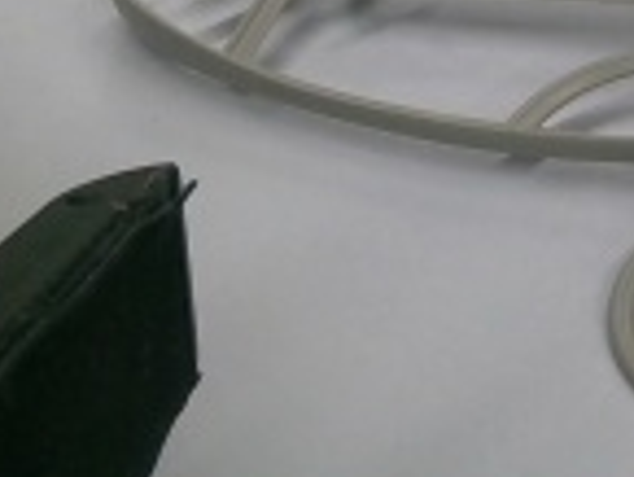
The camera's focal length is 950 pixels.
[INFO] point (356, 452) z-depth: 243 mm
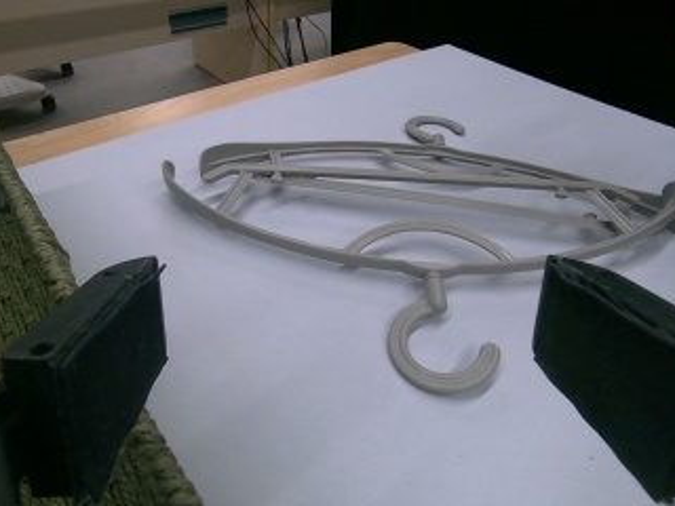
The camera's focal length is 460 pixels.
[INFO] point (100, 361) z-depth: 69 mm
